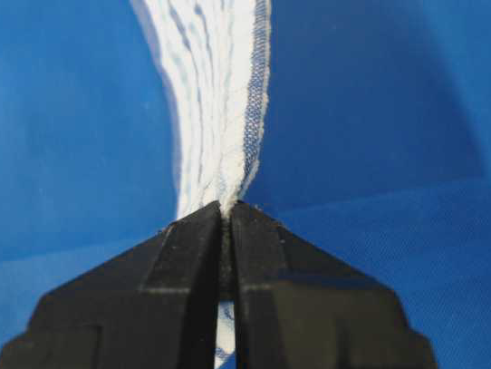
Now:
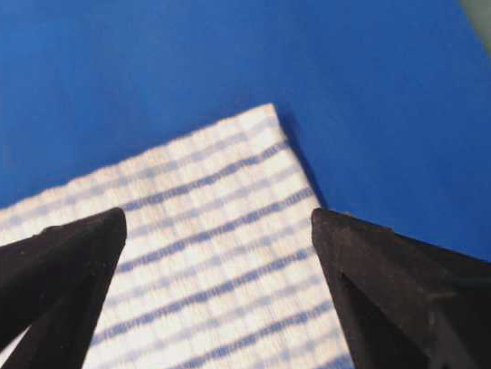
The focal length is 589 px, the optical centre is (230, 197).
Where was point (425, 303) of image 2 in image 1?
on the gripper
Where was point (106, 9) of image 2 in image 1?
out of view
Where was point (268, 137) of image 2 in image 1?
out of view
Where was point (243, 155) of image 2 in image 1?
out of view
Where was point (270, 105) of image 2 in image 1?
out of view
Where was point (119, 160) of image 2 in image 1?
out of view
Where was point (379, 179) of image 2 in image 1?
out of view
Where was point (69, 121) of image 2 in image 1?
out of view
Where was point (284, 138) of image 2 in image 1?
out of view
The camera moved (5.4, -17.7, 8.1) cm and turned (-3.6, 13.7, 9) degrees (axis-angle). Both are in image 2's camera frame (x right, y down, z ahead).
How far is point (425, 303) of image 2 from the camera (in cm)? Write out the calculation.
In image 1: it moves with the camera, so can't triangulate
Depth ~ 8.7 cm
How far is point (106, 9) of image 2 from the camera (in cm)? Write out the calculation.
In image 1: out of view, so can't triangulate
Depth ~ 33.7 cm
